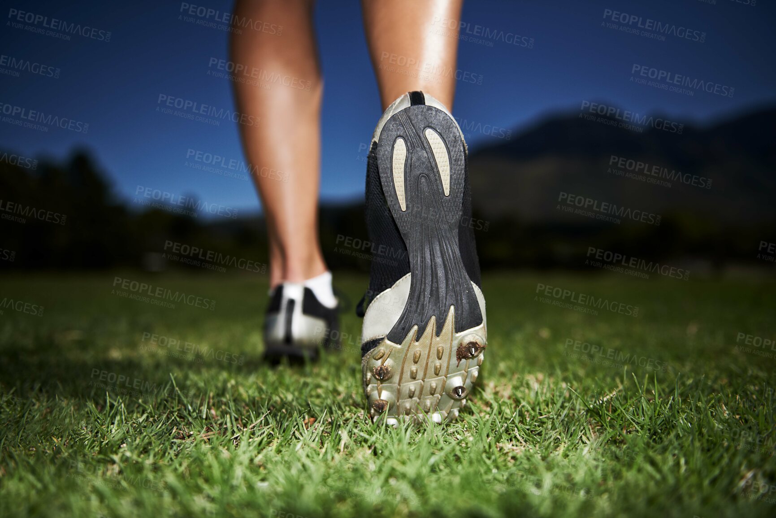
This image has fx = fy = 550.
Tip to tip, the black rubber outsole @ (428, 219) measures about 6.9 inches.
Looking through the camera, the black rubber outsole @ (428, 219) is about 16.8 inches away.
